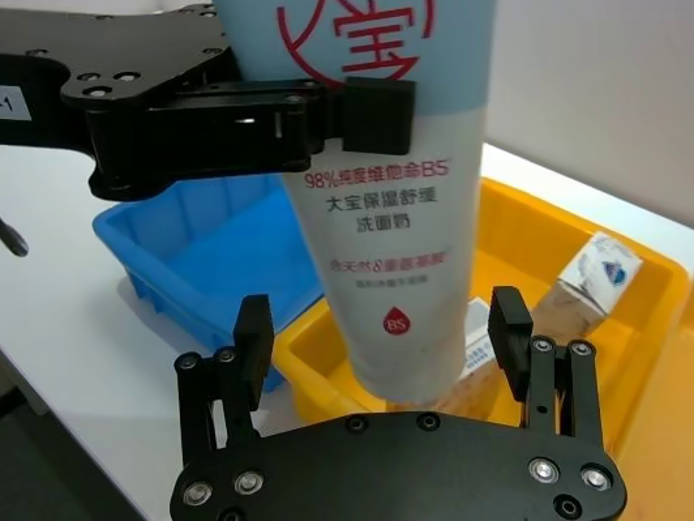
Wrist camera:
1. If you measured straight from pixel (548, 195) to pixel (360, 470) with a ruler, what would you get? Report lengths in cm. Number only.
45.2
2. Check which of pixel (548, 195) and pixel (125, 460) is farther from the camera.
pixel (548, 195)
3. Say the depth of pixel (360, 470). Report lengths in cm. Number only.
10.9
